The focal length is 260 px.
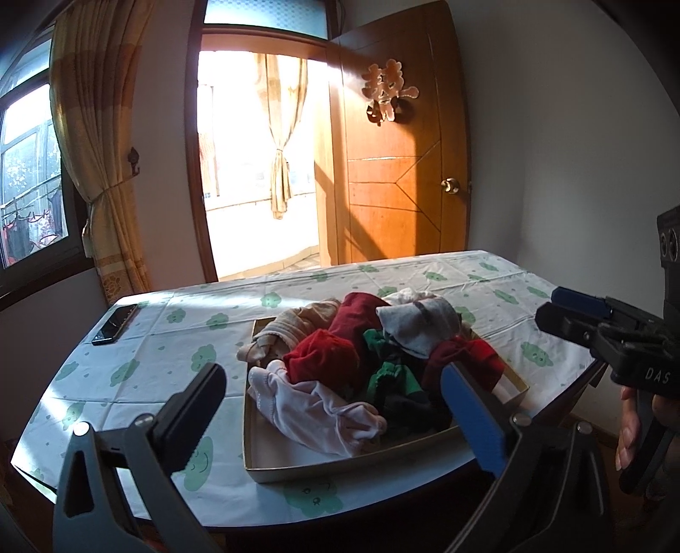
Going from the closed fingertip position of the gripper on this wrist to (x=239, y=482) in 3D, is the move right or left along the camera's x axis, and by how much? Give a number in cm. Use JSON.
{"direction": "left", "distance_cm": 8.7}

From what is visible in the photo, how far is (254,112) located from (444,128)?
7.826 ft

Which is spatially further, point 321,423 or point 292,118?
point 292,118

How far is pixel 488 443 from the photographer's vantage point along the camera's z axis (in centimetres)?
6.3

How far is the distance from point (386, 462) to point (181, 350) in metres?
0.350

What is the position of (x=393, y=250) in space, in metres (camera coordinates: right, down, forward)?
(0.296, -0.199, 1.242)

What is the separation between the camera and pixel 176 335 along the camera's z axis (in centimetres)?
41.0

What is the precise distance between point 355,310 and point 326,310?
0.063m

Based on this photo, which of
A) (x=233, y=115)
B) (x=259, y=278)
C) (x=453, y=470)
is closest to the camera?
(x=453, y=470)

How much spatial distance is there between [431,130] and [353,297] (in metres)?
0.920

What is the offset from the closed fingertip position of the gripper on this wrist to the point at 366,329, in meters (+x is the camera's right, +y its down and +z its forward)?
(0.040, 0.011, 0.174)

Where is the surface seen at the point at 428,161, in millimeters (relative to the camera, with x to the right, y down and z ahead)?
(399, -538, 938)

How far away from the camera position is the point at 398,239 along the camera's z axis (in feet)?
3.935

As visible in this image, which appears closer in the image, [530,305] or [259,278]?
[530,305]

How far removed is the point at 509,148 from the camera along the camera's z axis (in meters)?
0.727

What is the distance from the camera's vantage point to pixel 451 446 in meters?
0.205

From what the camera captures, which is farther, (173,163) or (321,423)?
(173,163)

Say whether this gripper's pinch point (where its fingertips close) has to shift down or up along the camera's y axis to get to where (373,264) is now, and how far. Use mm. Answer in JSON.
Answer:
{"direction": "up", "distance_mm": 106}

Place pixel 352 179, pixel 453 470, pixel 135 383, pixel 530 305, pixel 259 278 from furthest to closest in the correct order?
pixel 352 179, pixel 259 278, pixel 530 305, pixel 135 383, pixel 453 470

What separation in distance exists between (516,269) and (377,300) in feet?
1.814

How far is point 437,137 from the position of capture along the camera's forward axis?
86.2cm

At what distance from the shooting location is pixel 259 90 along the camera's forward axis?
2168 millimetres

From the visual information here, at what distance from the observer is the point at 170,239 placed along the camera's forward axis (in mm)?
969

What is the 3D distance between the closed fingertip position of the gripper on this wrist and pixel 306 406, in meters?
0.102

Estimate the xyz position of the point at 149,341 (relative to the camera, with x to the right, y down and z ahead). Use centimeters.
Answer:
(-34.0, 9.3, 38.8)

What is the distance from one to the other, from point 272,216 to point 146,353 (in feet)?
8.795

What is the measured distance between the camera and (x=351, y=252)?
1482 millimetres
